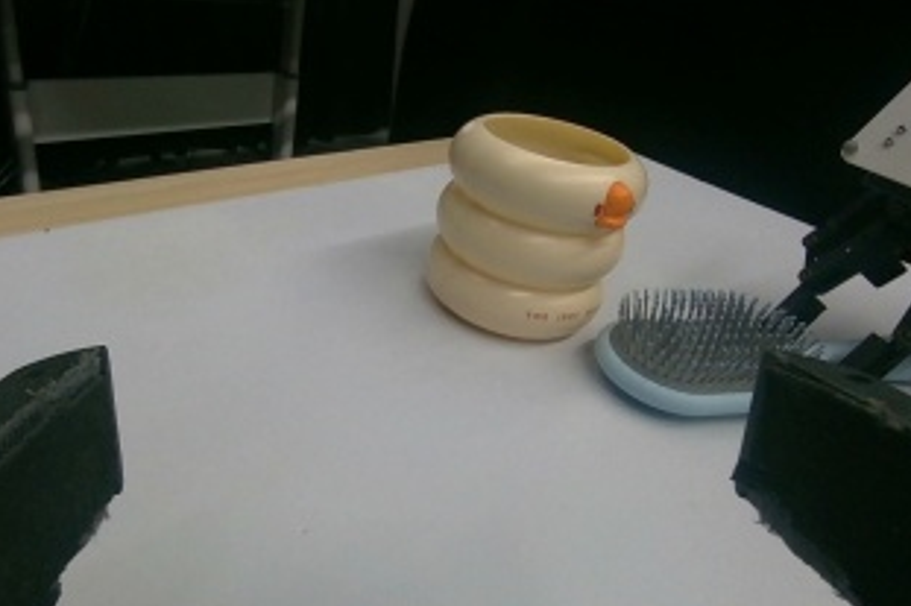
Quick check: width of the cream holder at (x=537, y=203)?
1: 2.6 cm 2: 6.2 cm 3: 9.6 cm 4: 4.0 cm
3: 9.6 cm
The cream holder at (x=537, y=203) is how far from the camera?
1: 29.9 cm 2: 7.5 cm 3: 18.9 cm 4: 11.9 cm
1: 29.9 cm
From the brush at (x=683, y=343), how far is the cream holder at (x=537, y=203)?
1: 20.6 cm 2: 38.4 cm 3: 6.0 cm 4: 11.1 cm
4: 11.1 cm
